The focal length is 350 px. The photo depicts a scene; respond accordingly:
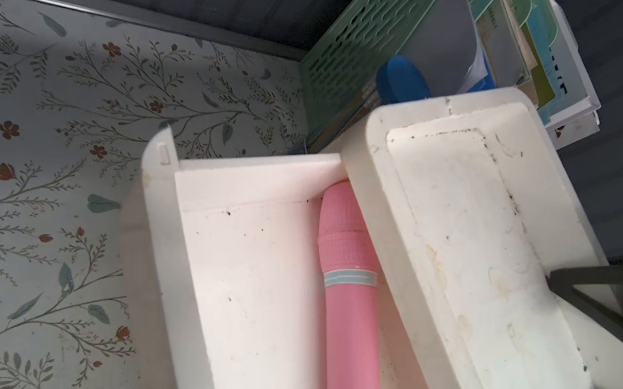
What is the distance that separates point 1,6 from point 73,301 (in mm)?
288

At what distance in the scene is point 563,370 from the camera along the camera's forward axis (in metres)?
0.269

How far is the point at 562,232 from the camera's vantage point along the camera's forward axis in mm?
303

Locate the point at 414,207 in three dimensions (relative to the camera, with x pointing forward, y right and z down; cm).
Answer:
(22.1, 6.2, 0.9)

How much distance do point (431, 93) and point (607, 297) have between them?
0.738 feet

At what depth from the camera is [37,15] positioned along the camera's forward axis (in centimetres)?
35.5

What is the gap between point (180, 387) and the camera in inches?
4.63

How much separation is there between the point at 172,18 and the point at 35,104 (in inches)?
8.96

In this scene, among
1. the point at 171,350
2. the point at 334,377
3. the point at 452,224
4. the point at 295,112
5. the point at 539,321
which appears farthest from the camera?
the point at 295,112

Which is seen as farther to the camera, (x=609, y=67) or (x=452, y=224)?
(x=609, y=67)

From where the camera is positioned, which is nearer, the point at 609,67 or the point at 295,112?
the point at 295,112

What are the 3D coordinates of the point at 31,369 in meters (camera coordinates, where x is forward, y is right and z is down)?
(0.247, -0.224, 0.131)

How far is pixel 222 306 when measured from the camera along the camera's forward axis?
202 millimetres

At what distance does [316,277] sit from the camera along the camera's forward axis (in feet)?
0.814

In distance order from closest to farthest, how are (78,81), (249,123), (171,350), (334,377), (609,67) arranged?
(171,350) < (334,377) < (78,81) < (249,123) < (609,67)

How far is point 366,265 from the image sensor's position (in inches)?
8.76

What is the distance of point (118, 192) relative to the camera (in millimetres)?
341

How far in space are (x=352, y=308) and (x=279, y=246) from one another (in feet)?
0.205

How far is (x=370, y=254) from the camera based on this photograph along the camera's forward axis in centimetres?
22.5

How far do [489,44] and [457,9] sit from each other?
0.320ft

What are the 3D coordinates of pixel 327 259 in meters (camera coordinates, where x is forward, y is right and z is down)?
(0.233, 0.010, 0.042)

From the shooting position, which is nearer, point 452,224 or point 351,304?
point 351,304

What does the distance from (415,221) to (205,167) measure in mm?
117
